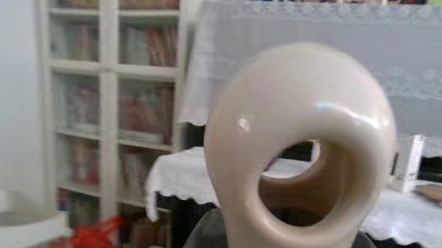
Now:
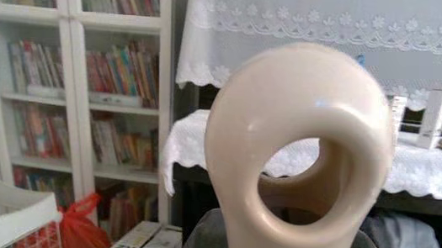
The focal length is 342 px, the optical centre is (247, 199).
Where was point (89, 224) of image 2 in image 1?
[107, 243]
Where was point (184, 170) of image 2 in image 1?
[166, 199]
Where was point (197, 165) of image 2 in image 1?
[175, 195]
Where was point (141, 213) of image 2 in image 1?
[155, 238]
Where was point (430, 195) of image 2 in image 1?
[392, 240]
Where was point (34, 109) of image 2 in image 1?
[79, 142]
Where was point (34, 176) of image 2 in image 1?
[74, 199]
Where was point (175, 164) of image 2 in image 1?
[157, 193]
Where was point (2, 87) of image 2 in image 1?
[57, 124]
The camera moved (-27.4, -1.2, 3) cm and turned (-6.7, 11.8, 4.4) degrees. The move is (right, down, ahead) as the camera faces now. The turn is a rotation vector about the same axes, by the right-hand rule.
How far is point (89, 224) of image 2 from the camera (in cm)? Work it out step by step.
In image 1: (107, 243)
Lens distortion: small
Corrected for the turn = (107, 243) rotated by (6.7, -11.8, -4.4) degrees = (21, 220)
Disparity in x = 21 - 89 = -68 px
Pixels from centre = 21 - 247 = -226 px
Depth = (focal length · move right - pixels from centre · move ahead) / disparity = (342 · (-27.4) - (-226) · 3) / (-68) = (-9370.8 - (-678)) / (-68) = -8692.8 / (-68) = 127.8 cm
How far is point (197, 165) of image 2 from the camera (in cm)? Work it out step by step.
In image 1: (175, 195)
Lens distortion: small
Corrected for the turn = (175, 195) rotated by (6.7, -11.8, -4.4) degrees = (94, 162)
Disparity in x = 94 - 197 = -103 px
Pixels from centre = 94 - 247 = -153 px
Depth = (focal length · move right - pixels from centre · move ahead) / disparity = (342 · (-27.4) - (-153) · 3) / (-103) = (-9370.8 - (-459)) / (-103) = -8911.8 / (-103) = 86.5 cm
